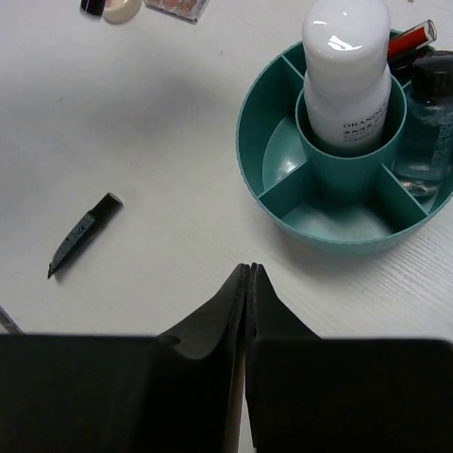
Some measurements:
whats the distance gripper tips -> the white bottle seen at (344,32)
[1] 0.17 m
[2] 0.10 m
2
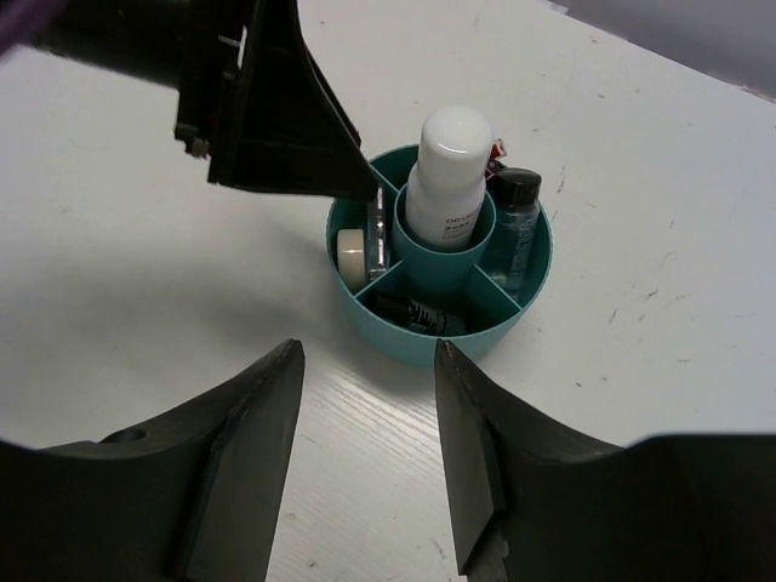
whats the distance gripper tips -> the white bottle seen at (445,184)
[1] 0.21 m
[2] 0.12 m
2
